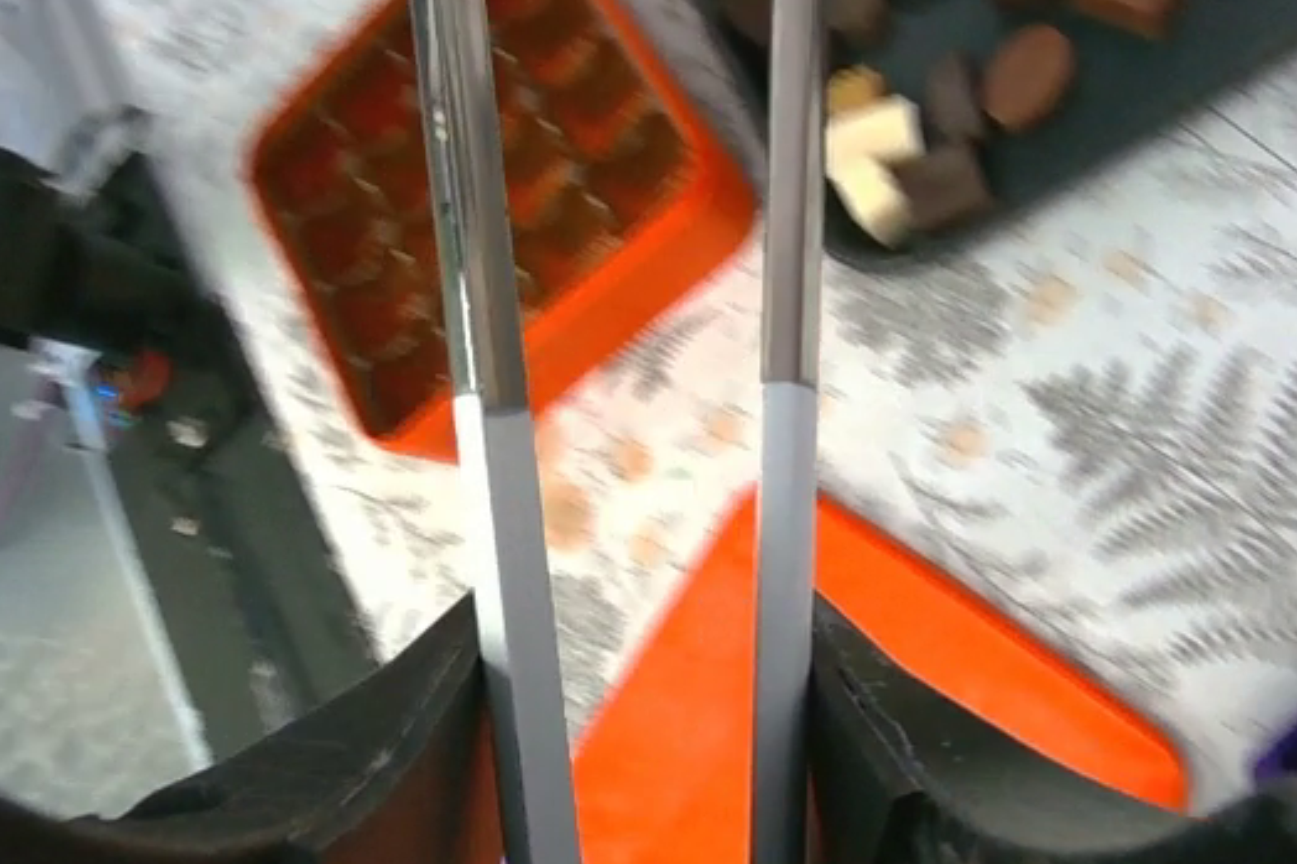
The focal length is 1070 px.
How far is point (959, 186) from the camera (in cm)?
37.7
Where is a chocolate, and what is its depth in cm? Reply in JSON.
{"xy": [1025, 87], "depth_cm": 37.3}
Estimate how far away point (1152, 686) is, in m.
0.346
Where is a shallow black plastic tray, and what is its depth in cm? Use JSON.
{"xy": [1231, 45], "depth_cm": 36.0}
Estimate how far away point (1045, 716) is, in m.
0.353
